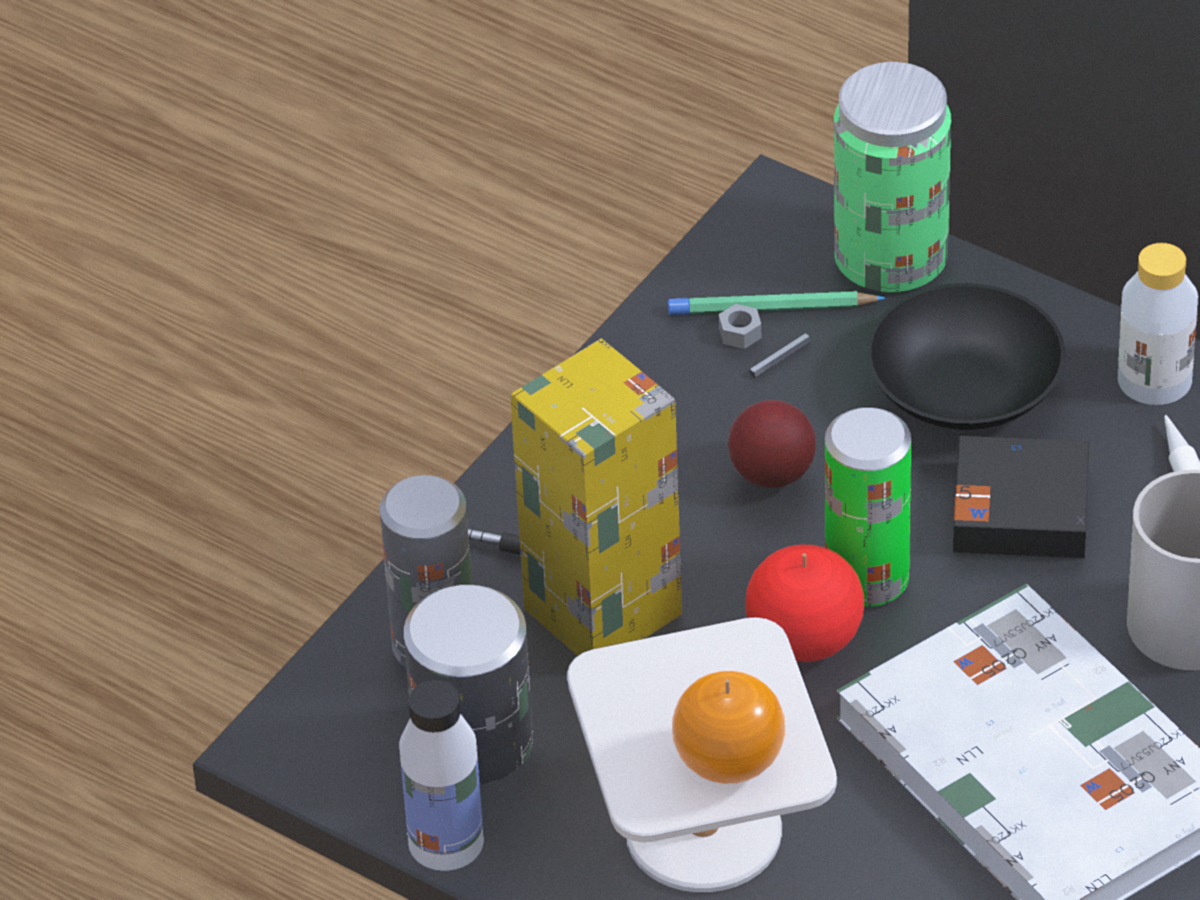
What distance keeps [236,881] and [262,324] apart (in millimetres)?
640

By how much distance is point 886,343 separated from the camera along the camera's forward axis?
3401 mm

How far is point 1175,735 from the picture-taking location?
3.151m

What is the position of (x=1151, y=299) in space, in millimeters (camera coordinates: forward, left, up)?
(3326, -355, 97)

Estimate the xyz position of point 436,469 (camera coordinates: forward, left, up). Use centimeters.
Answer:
(448.7, 14.2, -1.7)

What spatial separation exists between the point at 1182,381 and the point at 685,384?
32.6 cm

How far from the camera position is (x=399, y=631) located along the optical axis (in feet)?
10.558

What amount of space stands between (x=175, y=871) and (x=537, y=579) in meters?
1.028

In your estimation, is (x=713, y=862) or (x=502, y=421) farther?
(x=502, y=421)

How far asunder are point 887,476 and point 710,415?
238mm

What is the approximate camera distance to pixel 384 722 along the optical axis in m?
3.214

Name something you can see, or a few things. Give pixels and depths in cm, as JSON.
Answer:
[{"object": "ball", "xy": [772, 444], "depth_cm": 330.2}, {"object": "bottle", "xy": [1158, 328], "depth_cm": 333.3}]

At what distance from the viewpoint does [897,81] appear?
11.123 ft

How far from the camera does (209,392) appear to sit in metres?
4.562

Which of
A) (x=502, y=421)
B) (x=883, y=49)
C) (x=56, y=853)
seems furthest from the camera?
(x=883, y=49)

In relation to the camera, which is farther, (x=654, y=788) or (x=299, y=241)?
(x=299, y=241)

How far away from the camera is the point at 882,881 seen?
122.57 inches

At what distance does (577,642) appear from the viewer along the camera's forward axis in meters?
3.237
